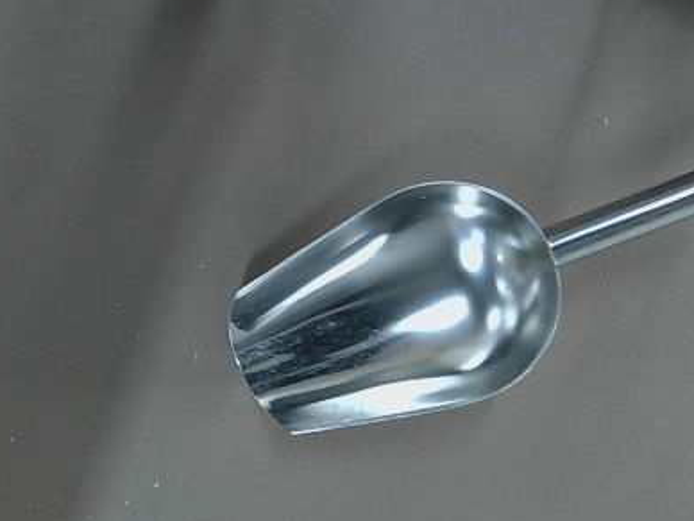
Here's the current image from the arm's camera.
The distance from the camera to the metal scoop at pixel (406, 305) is 36.6 centimetres.
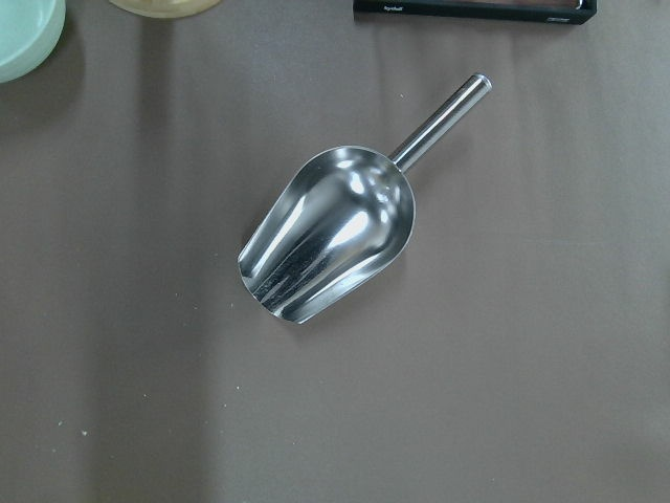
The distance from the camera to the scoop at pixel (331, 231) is 36.7 centimetres.
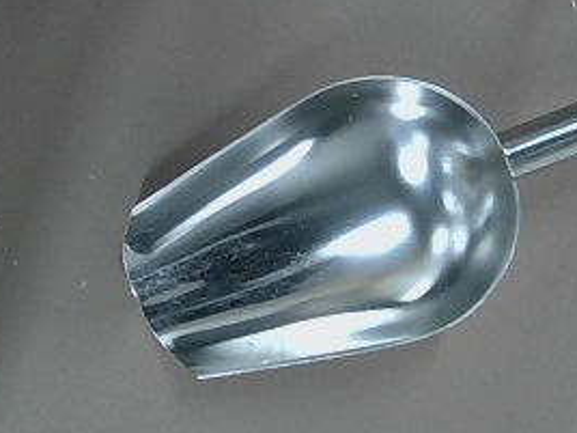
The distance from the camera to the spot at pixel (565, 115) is 36.8 centimetres.
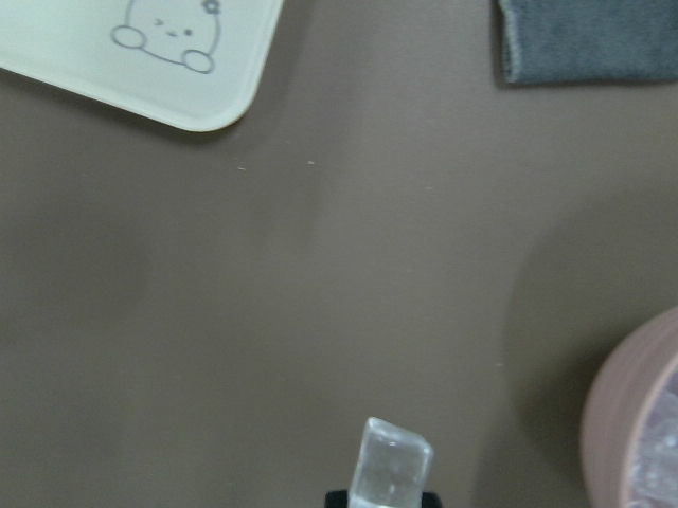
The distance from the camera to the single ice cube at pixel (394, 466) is 14.4 centimetres.
